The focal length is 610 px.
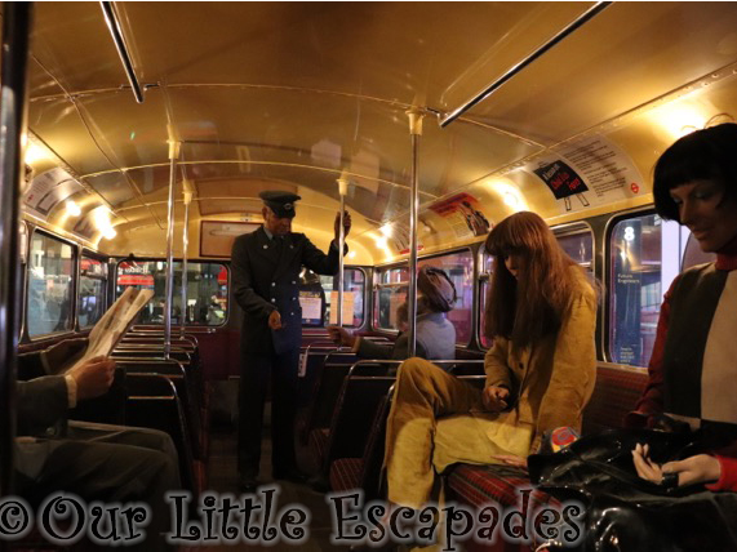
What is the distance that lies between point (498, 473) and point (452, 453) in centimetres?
24

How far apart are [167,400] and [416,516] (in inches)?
48.6

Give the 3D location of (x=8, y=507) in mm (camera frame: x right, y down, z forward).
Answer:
(-603, 389, 1038)

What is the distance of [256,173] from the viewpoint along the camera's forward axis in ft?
19.7

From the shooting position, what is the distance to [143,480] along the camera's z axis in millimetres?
1986

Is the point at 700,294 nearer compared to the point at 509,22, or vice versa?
the point at 700,294

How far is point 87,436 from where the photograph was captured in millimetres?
2209

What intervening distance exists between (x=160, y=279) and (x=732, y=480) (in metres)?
8.12

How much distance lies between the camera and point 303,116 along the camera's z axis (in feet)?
13.7

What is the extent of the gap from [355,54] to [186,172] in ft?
11.3

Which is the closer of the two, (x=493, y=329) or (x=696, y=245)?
(x=493, y=329)

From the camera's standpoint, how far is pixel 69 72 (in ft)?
10.8

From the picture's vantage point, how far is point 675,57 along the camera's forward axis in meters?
2.68

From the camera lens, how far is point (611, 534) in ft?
4.10

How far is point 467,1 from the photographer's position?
8.14 ft

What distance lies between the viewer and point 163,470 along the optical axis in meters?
2.02

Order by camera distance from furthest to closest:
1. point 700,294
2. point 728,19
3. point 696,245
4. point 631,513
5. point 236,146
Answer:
point 236,146 → point 696,245 → point 728,19 → point 700,294 → point 631,513

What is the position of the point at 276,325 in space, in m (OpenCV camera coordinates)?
(-0.57, 0.31, 3.80)

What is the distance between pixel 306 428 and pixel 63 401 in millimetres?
3333

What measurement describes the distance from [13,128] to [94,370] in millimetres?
1112

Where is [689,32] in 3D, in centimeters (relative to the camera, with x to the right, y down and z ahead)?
(132, -100, 248)

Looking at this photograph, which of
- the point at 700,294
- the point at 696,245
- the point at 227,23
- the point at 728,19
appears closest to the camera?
the point at 700,294
